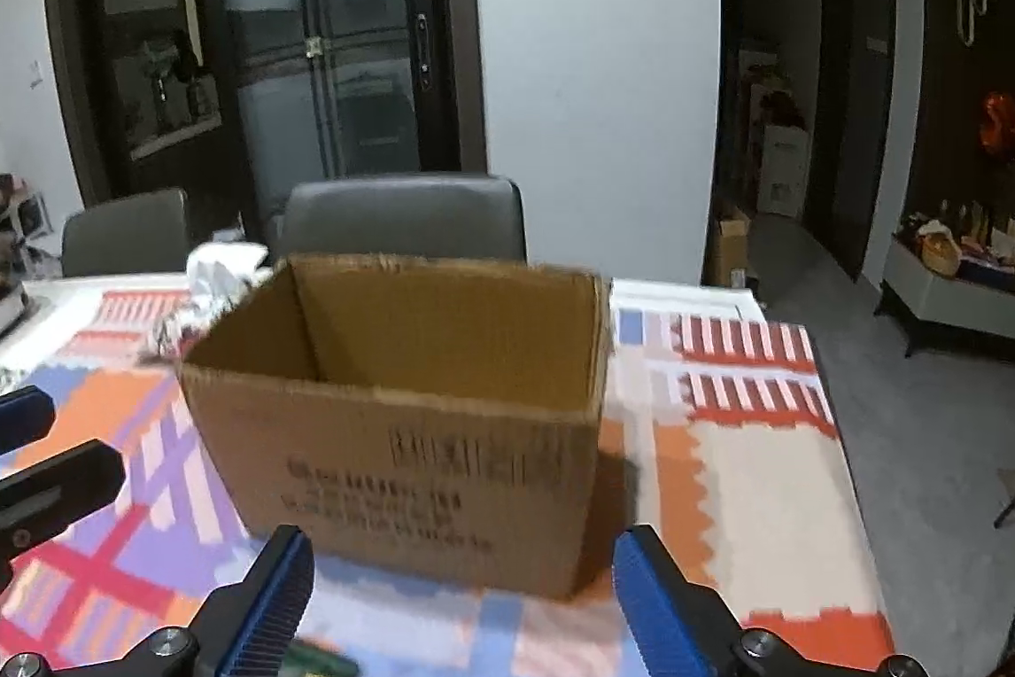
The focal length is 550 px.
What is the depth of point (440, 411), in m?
0.239
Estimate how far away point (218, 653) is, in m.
0.074
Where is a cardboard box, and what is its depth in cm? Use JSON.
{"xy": [413, 411], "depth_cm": 24.4}
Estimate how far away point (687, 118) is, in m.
1.173
